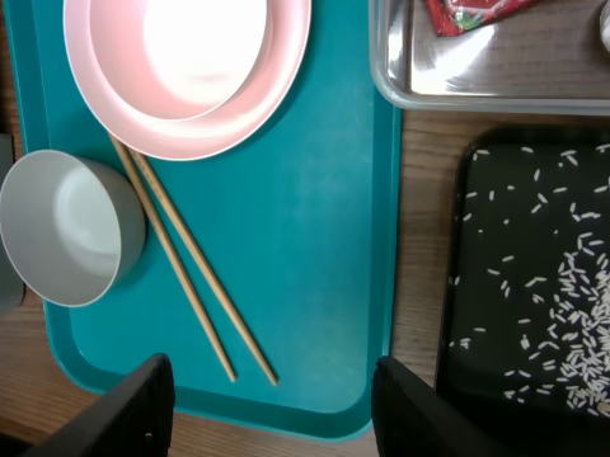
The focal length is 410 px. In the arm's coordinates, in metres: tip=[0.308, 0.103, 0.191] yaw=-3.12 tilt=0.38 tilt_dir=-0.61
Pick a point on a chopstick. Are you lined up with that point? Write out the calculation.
Chopstick: at (120, 147)
Going straight down, the gripper lands at: (361, 221)
Gap right in the image ≈ -0.189 m
Gap up in the image ≈ 0.046 m
Image right, in the arm's axes = (cos(yaw), sin(yaw)) = (cos(-3.12), sin(-3.12)) = (-1.000, -0.022)
Image up, in the arm's axes = (-sin(yaw), cos(yaw)) = (0.022, -1.000)
Move = gap right × image right + gap up × image up = -0.189 × (-1.000, -0.022) + 0.046 × (0.022, -1.000) = (0.190, -0.042) m
Target = tip + move = (0.308, 0.103) + (0.190, -0.042) = (0.498, 0.061) m
Length of the move = √(0.190² + (-0.042)²) = 0.195 m
Lined up (within 0.02 m)? 0.195 ≥ 0.02, so no
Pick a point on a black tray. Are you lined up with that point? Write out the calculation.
Black tray: at (542, 429)
Going straight down, the gripper lands at: (361, 221)
Gap right in the image ≈ 0.121 m
Gap up in the image ≈ -0.129 m
Image right, in the arm's axes = (cos(yaw), sin(yaw)) = (cos(-3.12), sin(-3.12)) = (-1.000, -0.022)
Image up, in the arm's axes = (-sin(yaw), cos(yaw)) = (0.022, -1.000)
Move = gap right × image right + gap up × image up = 0.121 × (-1.000, -0.022) + (-0.129) × (0.022, -1.000) = (-0.124, 0.126) m
Target = tip + move = (0.308, 0.103) + (-0.124, 0.126) = (0.184, 0.229) m
Length of the move = √((-0.124)² + 0.126²) = 0.177 m
Lined up (within 0.02 m)? 0.177 ≥ 0.02, so no
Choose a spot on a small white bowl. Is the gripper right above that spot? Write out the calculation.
Small white bowl: at (69, 208)
Going straight down, the gripper lands at: (361, 221)
Gap right in the image ≈ -0.249 m
Gap up in the image ≈ -0.006 m (as if seen from straight overhead; perspective puts the point's pixel above the landing spot)
Image right, in the arm's axes = (cos(yaw), sin(yaw)) = (cos(-3.12), sin(-3.12)) = (-1.000, -0.022)
Image up, in the arm's axes = (-sin(yaw), cos(yaw)) = (0.022, -1.000)
Move = gap right × image right + gap up × image up = -0.249 × (-1.000, -0.022) + (-0.006) × (0.022, -1.000) = (0.249, 0.011) m
Target = tip + move = (0.308, 0.103) + (0.249, 0.011) = (0.557, 0.114) m
Length of the move = √(0.249² + 0.011²) = 0.249 m
Lined up (within 0.02 m)? 0.249 ≥ 0.02, so no
